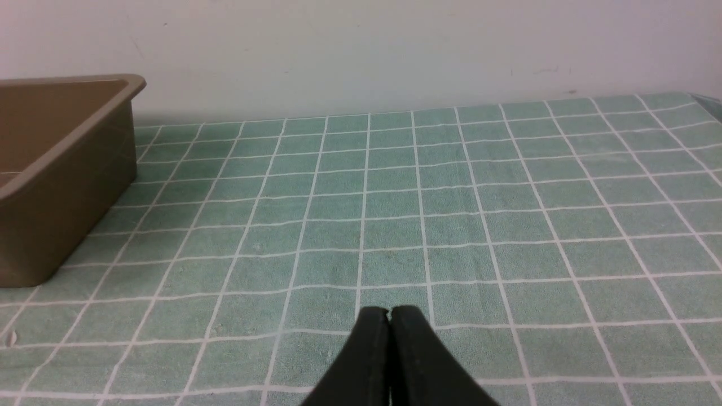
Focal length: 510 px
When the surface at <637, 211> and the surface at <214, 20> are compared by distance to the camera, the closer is the surface at <637, 211>.
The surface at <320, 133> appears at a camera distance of 530 millimetres.
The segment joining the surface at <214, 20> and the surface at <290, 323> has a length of 338 millimetres.
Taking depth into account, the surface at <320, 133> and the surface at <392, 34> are 124 millimetres apart.
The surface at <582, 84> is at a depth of 551 millimetres.
